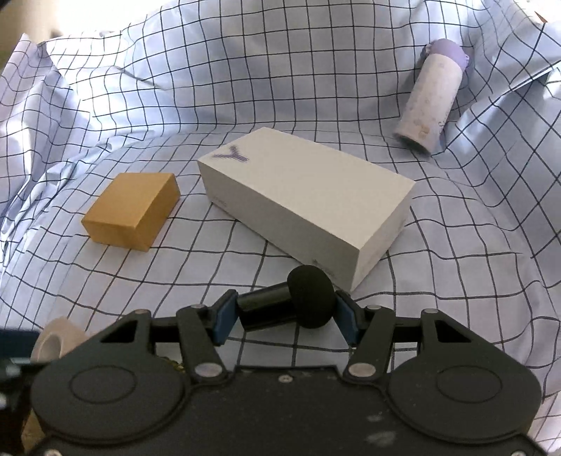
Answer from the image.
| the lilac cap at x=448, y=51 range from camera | 24.9 centimeters |
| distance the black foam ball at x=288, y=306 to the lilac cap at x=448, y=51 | 38.3 centimeters |
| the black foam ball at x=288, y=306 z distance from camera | 12.7 centimeters |
